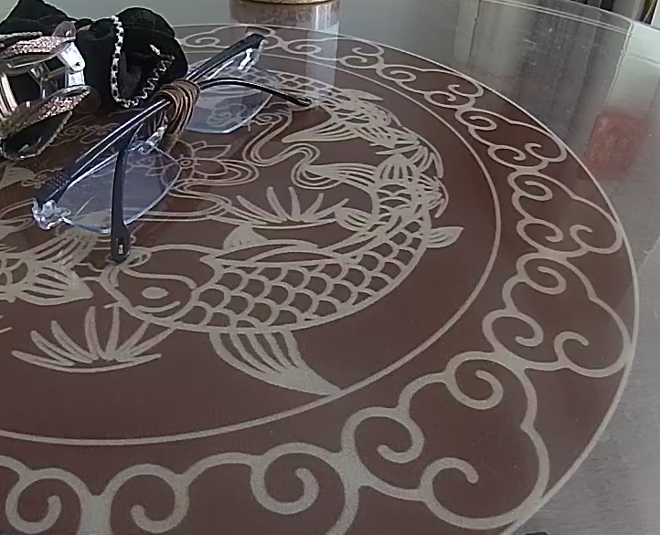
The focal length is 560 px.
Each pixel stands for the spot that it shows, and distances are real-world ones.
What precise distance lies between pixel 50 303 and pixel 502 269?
141mm

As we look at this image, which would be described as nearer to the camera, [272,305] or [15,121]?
[272,305]

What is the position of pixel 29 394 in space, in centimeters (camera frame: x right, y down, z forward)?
(-7.7, 3.1, 12.8)

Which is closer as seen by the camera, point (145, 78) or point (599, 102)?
point (145, 78)

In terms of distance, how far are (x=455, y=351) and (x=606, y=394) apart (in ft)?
0.157

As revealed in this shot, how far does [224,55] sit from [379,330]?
0.151 metres

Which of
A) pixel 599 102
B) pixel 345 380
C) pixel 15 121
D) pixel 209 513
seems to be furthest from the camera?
pixel 599 102

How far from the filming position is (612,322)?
0.554ft

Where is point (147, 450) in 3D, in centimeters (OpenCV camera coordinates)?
(-4.2, 4.2, 12.1)

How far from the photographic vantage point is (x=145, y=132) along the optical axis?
194 millimetres

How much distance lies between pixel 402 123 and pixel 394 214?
6.9 cm

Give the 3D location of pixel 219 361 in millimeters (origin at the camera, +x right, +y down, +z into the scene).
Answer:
(-28, 24, 142)

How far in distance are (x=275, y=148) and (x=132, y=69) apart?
79 mm

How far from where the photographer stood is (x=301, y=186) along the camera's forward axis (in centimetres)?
20.2

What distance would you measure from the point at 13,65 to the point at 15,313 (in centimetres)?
9.7

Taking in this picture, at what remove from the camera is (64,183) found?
16.0 cm

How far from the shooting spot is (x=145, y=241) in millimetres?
174

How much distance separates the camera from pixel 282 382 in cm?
13.9

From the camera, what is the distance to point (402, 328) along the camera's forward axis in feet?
0.513

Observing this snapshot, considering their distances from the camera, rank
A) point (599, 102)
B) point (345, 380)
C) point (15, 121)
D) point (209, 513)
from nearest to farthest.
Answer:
point (209, 513) < point (345, 380) < point (15, 121) < point (599, 102)

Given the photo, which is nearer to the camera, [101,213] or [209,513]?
[209,513]

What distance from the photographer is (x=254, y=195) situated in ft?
0.640

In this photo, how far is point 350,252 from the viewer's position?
0.584 feet
